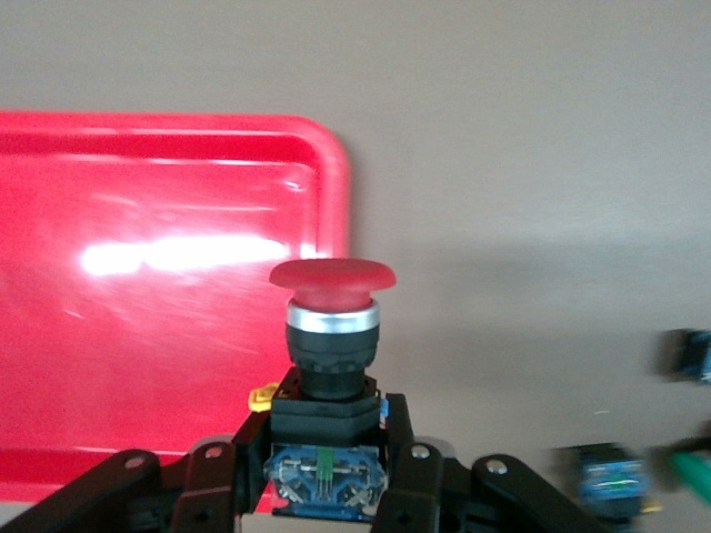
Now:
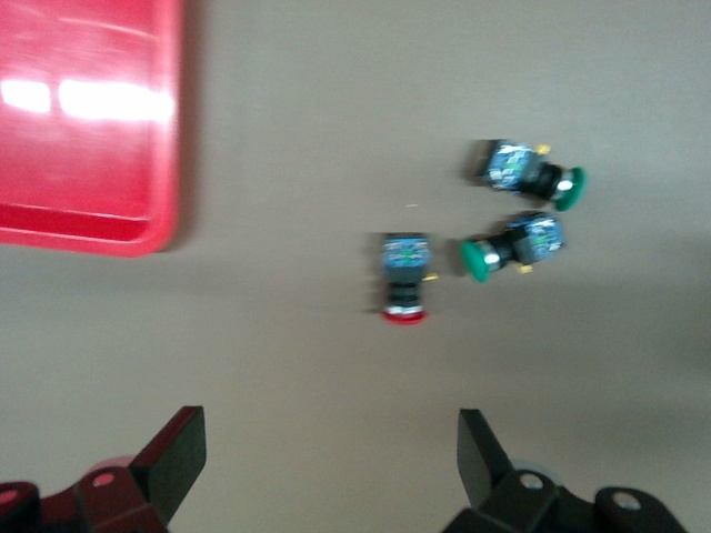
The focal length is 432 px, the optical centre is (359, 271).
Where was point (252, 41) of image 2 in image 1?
[409, 260]
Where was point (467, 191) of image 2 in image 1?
[667, 389]
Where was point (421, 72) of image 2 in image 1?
[593, 267]
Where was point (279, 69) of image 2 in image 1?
[439, 283]
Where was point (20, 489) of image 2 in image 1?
on the gripper
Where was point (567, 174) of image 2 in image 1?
out of view
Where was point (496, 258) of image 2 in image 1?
out of view
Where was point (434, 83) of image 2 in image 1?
[609, 277]
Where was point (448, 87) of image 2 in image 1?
[625, 278]
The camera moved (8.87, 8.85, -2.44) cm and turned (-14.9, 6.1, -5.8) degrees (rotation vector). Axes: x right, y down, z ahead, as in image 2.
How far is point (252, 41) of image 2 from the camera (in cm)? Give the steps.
Match in image 1: (409, 260)
Lens distortion: small
Without the rotation = (409, 260) rotated by (14.9, -6.1, 5.8) degrees = (370, 148)
Parallax in x = 370 - 252 = 118 px
Pixels from centre = 370 - 359 = 11 px
Depth = (focal length * move right - pixels from centre * move ahead) / parallax = (432 * 8.87 - 11 * (-2.44)) / 118 = (3831.84 - (-26.84)) / 118 = 3858.68 / 118 = 32.7 cm
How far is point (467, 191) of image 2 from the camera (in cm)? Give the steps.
Match in image 1: (667, 389)
Lens distortion: small
Without the rotation = (667, 389) rotated by (14.9, -6.1, 5.8) degrees = (585, 295)
Parallax in x = 585 - 467 = 118 px
Pixels from centre = 585 - 359 = 226 px
Depth = (focal length * move right - pixels from centre * move ahead) / parallax = (432 * 8.87 - 226 * (-2.44)) / 118 = (3831.84 - (-551.44)) / 118 = 4383.28 / 118 = 37.1 cm
